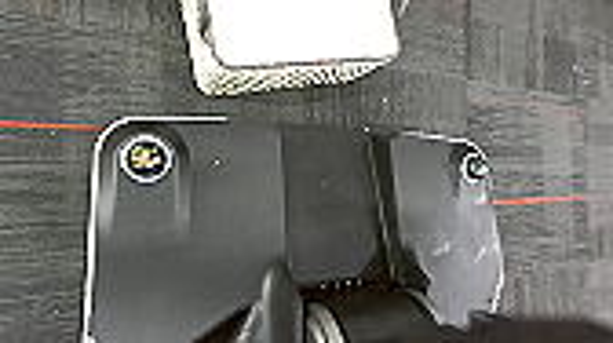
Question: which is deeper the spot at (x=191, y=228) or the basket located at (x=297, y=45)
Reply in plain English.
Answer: Of the spot at (x=191, y=228) and the basket located at (x=297, y=45), the camera is farther from the basket located at (x=297, y=45).

